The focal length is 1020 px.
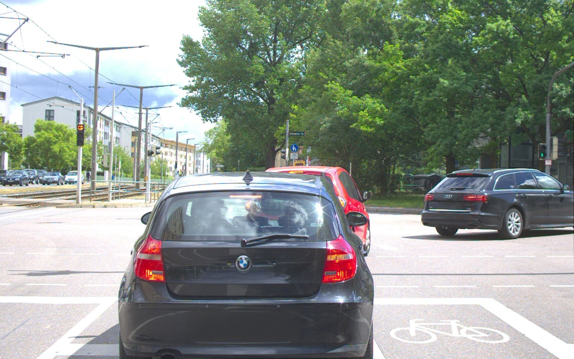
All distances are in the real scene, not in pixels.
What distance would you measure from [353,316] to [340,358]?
10.7 inches

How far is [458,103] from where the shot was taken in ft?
154

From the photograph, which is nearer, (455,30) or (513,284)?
(513,284)

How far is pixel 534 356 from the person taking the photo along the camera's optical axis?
8.18m

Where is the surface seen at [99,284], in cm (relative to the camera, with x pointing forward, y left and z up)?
(1244, 226, -132)

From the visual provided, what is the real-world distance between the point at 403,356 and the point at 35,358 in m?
2.85

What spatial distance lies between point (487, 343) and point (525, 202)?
12.7 m

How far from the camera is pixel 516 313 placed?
10423 millimetres

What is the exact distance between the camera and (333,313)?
621cm

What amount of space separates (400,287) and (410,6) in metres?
43.2

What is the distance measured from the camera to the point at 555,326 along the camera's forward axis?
957 centimetres

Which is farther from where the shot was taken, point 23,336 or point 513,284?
point 513,284

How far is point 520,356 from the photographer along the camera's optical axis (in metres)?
8.12

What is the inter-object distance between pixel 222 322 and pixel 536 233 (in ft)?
58.8

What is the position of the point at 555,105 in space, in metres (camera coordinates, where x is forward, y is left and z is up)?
(41.28, -10.91, 2.83)

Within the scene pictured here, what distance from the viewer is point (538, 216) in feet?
69.9

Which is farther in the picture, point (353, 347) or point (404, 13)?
point (404, 13)

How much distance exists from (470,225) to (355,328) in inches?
584

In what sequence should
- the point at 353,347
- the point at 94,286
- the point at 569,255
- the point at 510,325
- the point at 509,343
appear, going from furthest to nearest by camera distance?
1. the point at 569,255
2. the point at 94,286
3. the point at 510,325
4. the point at 509,343
5. the point at 353,347

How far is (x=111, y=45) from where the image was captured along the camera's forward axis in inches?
2670

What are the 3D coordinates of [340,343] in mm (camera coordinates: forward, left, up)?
(6211, -339, -1008)

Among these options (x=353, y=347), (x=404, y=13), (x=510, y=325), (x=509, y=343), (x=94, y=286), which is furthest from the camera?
(x=404, y=13)

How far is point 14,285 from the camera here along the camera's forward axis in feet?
40.3
